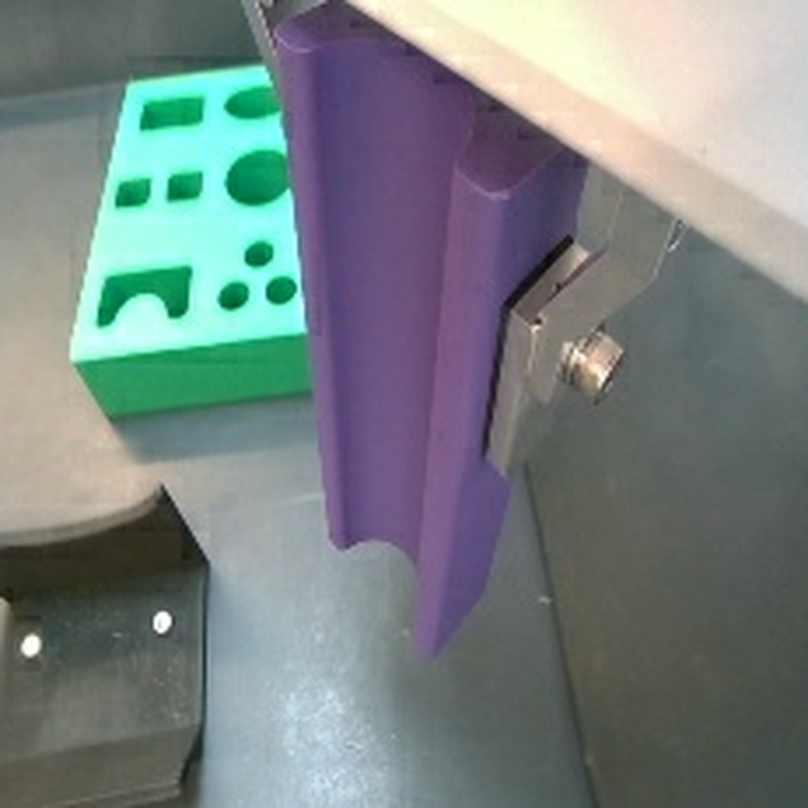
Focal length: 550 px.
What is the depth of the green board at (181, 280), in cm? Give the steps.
Physical size ~ 23.7 cm
Edge pixels: (159, 81), (195, 404)
Apparent size = sqrt((195 - 159)**2 + (404 - 81)**2) = 325 px
Distance = focal length * physical size / apparent size = 550 * 23.7 / 325 = 40.1 cm
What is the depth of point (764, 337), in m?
0.26
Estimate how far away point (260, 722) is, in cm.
30.2
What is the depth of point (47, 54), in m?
0.53
